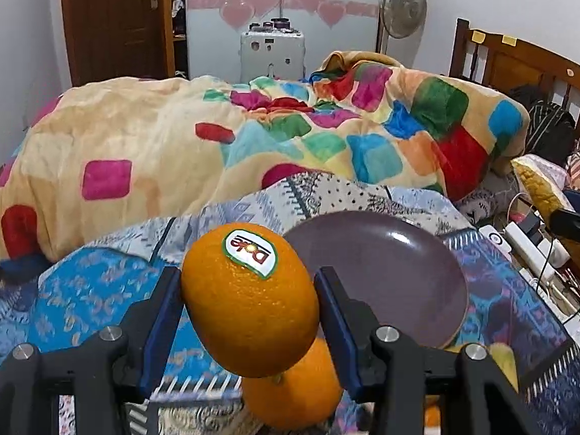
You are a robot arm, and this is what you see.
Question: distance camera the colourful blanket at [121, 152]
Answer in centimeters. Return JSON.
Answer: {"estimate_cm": 54.1}

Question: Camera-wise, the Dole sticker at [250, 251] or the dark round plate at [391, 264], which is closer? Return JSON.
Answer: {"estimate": "Dole sticker"}

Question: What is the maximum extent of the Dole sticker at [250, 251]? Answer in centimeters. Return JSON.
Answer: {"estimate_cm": 1.9}

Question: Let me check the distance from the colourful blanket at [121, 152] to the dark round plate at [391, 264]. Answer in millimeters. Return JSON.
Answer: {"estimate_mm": 482}

